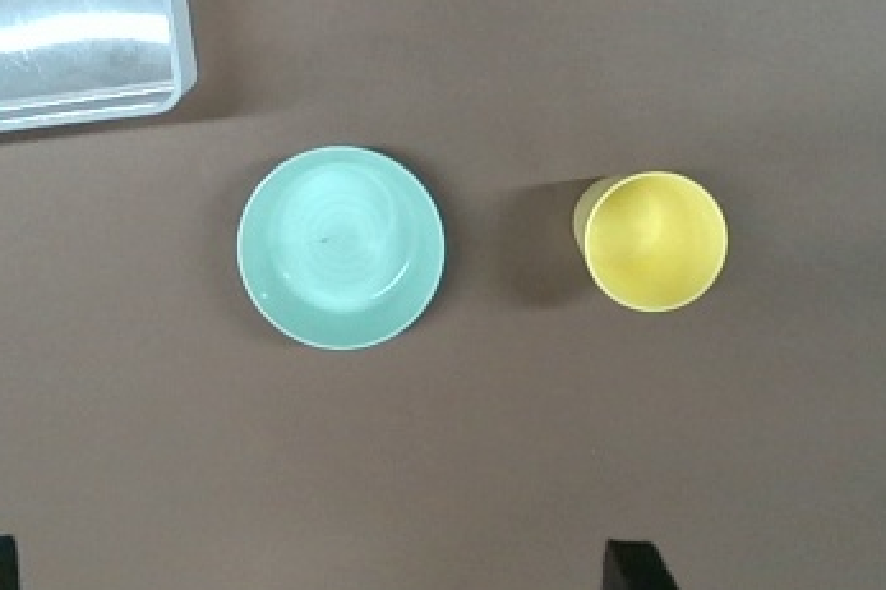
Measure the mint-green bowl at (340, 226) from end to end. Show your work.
True span ≈ 12.2 cm
Edges: (238, 247), (443, 247)
Span in pixels = 443 − 238 = 205 px
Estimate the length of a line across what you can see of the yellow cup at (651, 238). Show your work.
True span ≈ 7.6 cm
Edges: (651, 172), (651, 310)
Span in pixels = 310 − 172 = 138 px
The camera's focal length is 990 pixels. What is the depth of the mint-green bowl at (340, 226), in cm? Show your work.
Distance from the camera = focal length × true span ÷ span in pixels = 990 × 12.2 ÷ 205 = 58.9 cm
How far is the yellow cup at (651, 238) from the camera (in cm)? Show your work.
Distance from the camera = focal length × true span ÷ span in pixels = 990 × 7.6 ÷ 138 = 54.5 cm
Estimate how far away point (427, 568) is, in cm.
64.7
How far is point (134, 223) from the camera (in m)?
0.613
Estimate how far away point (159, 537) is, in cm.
64.4
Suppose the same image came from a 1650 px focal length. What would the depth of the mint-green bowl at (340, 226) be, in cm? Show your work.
Distance from the camera = focal length × true span ÷ span in pixels = 1650 × 12.2 ÷ 205 = 98.2 cm
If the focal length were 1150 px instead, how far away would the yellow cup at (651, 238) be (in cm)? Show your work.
Distance from the camera = focal length × true span ÷ span in pixels = 1150 × 7.6 ÷ 138 = 63.3 cm
